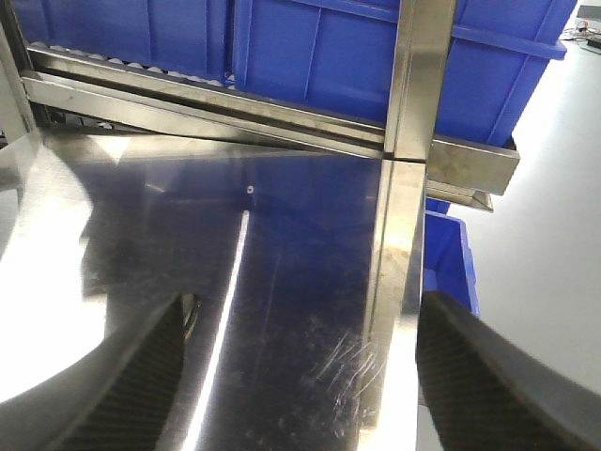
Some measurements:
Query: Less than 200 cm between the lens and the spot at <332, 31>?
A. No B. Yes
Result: B. Yes
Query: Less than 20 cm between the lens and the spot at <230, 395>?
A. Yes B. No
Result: B. No
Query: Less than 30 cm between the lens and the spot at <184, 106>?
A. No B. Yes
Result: A. No
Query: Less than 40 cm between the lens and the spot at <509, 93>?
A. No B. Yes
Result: A. No
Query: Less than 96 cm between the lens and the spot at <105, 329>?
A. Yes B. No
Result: A. Yes
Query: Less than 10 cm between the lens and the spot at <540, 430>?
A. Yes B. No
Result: A. Yes
